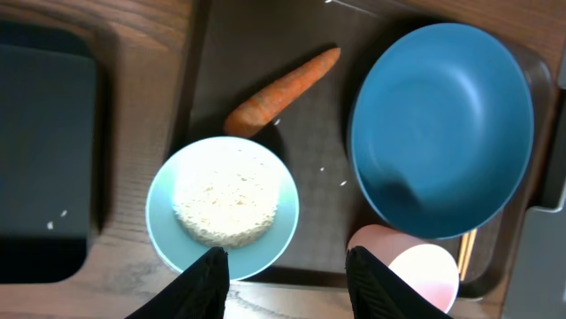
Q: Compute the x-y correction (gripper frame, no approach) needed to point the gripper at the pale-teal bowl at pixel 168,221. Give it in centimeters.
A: left by 9.9 cm, down by 8.2 cm
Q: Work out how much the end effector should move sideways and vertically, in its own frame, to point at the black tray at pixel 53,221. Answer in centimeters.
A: left by 19.9 cm, down by 8.3 cm
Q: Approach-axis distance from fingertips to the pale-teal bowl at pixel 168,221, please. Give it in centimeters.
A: 12.6 cm
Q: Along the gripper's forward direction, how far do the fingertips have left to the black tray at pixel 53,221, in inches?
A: 4.9 in
